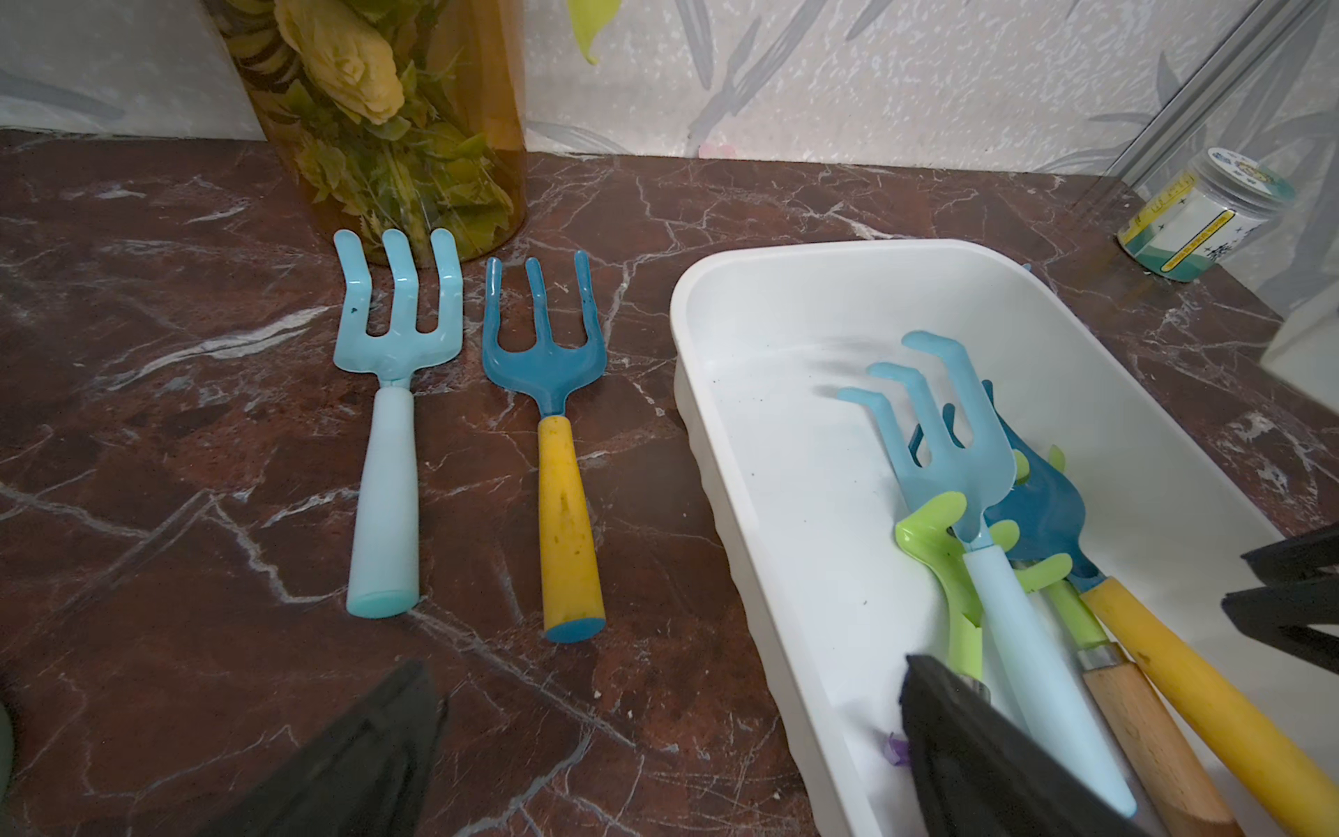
Question: To bring the wooden handle seen at (x=1192, y=812) into the middle of the view after focusing on the yellow handle seen at (x=574, y=605), should I tell the operator to pan right or left?
Answer: right

Question: If the yellow handle seen at (x=574, y=605) drifted to the left in the image, would it gain clearance from the wooden handle seen at (x=1192, y=812)?
Answer: yes

